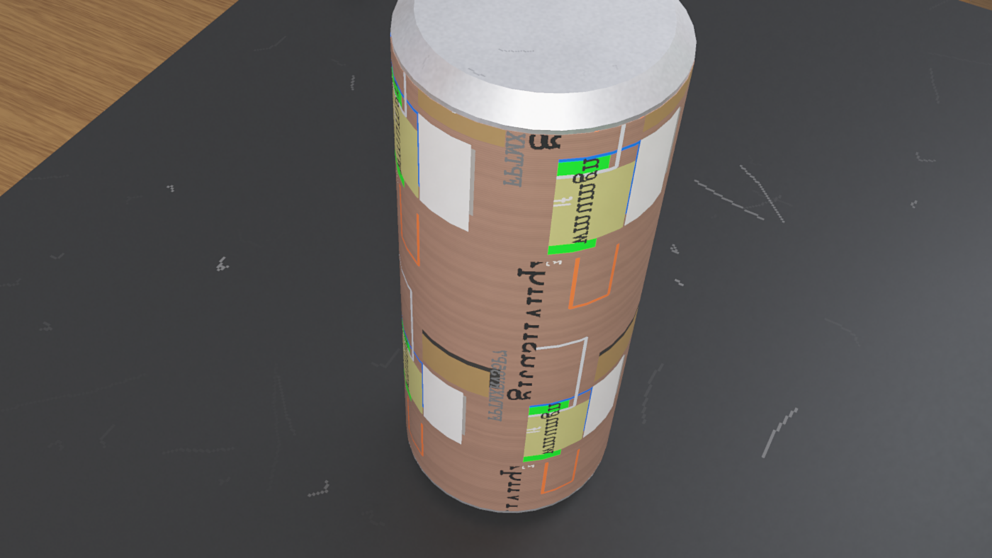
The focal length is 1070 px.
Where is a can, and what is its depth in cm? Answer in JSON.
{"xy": [526, 227], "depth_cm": 18.6}
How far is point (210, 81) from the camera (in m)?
0.37
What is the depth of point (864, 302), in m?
0.32
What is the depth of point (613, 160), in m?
0.18
